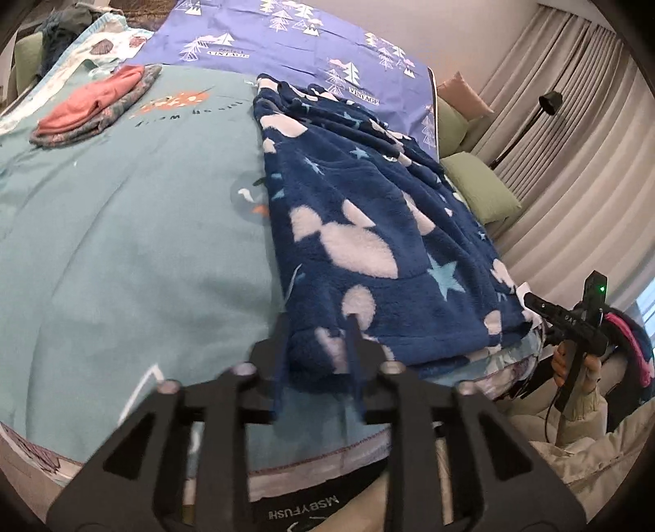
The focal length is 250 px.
**Camera distance of the dark blue fleece garment located at column 367, row 228? Reply in plain English.**
The depth of the dark blue fleece garment located at column 367, row 228 is 17.3 cm.

**Roughly how far is the dark blue fleece garment located at column 367, row 228 from the teal bedspread located at column 123, row 228 in the actual scene? Reply in plain English.**
Measured in 3D, the distance from the dark blue fleece garment located at column 367, row 228 to the teal bedspread located at column 123, row 228 is 16.7 cm.

**Say whether the teal bedspread located at column 123, row 228 is located less than 27 cm from the camera that shot this. Reply YES or NO.**
YES

**Depth reading at the spot at pixel column 465, row 343? Reply in plain English.**
The distance between the lens and the spot at pixel column 465, row 343 is 16.7 cm.

**Need to know the nearer one: the spot at pixel column 361, row 288 or the purple cover located at column 294, row 44. Reply in plain English.**
Between the spot at pixel column 361, row 288 and the purple cover located at column 294, row 44, the one closer to the camera is the spot at pixel column 361, row 288.

